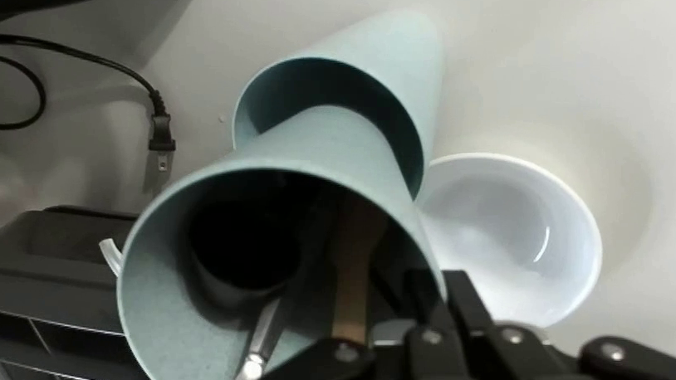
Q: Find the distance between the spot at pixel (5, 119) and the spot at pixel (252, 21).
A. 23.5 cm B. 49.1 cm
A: A.
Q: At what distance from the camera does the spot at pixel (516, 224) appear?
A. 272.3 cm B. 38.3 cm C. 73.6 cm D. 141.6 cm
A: B.
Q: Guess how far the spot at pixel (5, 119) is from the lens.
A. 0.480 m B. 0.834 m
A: A.
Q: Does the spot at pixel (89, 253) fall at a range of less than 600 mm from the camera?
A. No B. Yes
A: B.
